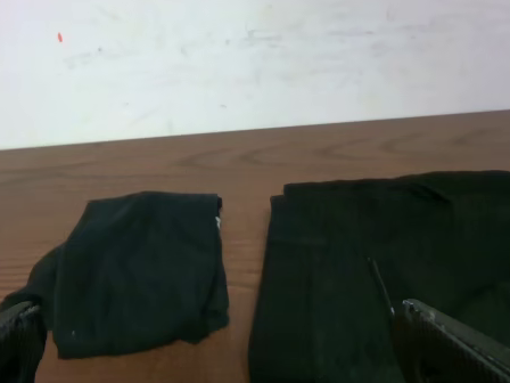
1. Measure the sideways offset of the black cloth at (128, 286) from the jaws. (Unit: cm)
Left 7.3 centimeters
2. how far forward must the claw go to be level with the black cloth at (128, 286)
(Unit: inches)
~6.2 inches
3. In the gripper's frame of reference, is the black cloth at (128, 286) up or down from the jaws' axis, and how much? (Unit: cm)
Down 12.5 centimeters
